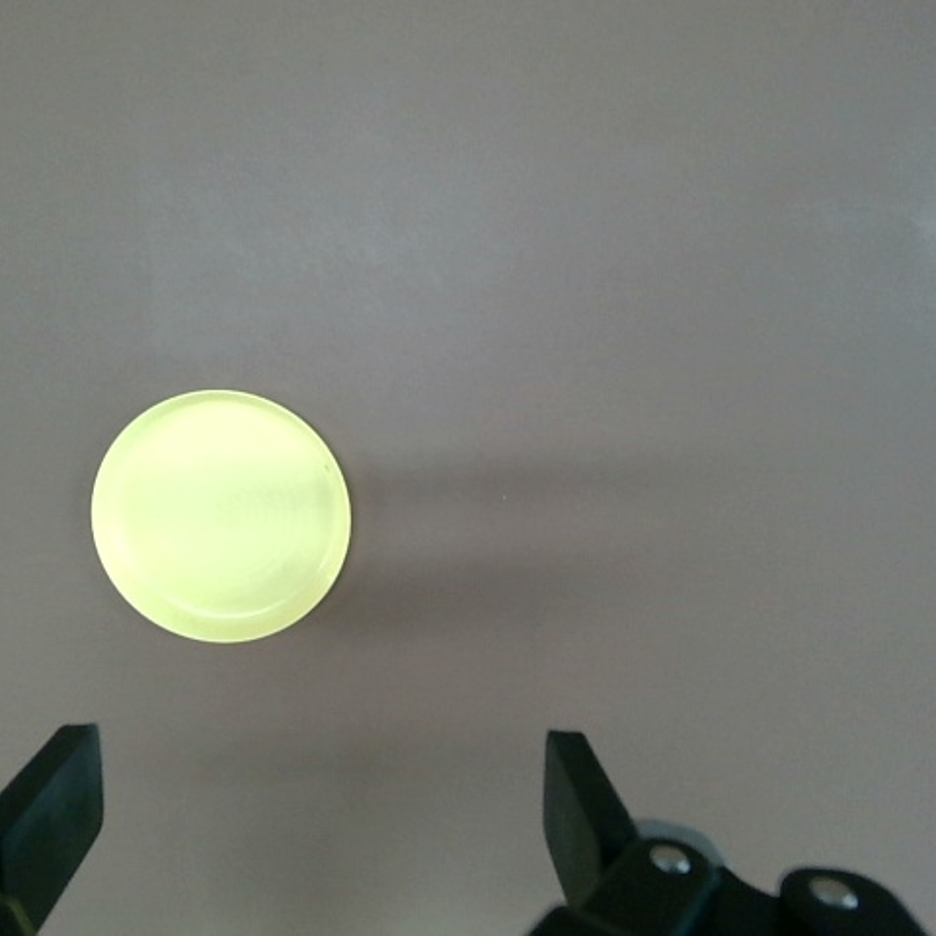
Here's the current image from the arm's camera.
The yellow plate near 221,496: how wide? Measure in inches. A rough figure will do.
7 in.
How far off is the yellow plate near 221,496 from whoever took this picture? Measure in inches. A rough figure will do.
22 in.
